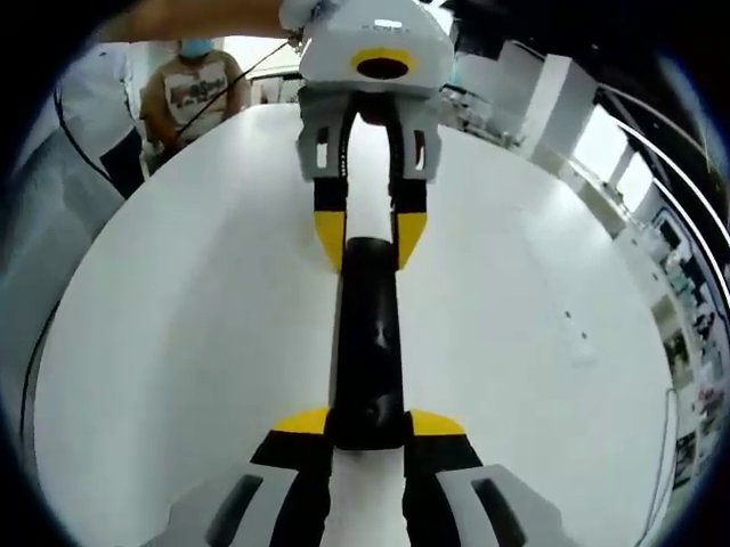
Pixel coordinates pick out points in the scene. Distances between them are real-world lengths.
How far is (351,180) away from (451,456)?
29.1 centimetres

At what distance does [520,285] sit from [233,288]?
0.888ft

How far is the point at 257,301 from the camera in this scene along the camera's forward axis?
6.34 inches

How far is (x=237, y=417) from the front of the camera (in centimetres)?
11.4

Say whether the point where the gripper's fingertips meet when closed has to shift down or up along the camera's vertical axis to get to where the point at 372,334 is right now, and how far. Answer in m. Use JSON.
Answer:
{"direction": "up", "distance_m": 0.031}

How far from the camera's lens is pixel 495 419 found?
5.35 inches

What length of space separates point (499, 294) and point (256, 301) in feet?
0.687

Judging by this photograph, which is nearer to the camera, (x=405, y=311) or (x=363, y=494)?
(x=363, y=494)

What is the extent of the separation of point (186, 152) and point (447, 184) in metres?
0.472

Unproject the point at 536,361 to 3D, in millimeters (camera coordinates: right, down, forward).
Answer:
(149, 60, 168)

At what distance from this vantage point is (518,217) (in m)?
0.313

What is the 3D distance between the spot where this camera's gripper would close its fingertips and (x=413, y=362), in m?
0.034

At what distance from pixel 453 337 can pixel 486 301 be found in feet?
0.184

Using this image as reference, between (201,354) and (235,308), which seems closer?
(201,354)

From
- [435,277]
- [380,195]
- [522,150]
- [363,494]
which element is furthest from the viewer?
[522,150]

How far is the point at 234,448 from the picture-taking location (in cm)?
10.3

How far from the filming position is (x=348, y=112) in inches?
4.93

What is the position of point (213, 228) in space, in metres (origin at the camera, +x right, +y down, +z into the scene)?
(-0.149, -0.064, 0.196)

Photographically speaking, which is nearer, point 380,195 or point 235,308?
point 235,308

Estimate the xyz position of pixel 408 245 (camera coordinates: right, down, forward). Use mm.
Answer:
(32, -36, 177)

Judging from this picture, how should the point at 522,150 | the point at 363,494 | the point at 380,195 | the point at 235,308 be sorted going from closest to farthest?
the point at 363,494, the point at 235,308, the point at 380,195, the point at 522,150

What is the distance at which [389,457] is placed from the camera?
116 millimetres

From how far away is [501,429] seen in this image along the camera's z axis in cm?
13.2

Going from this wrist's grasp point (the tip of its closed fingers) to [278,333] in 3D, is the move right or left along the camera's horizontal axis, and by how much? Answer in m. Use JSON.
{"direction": "left", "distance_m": 0.069}

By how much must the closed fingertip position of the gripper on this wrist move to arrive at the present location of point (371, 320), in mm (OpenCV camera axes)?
(-9, -39, 17)

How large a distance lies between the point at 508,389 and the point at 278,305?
0.596ft

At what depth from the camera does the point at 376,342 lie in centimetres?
13.6
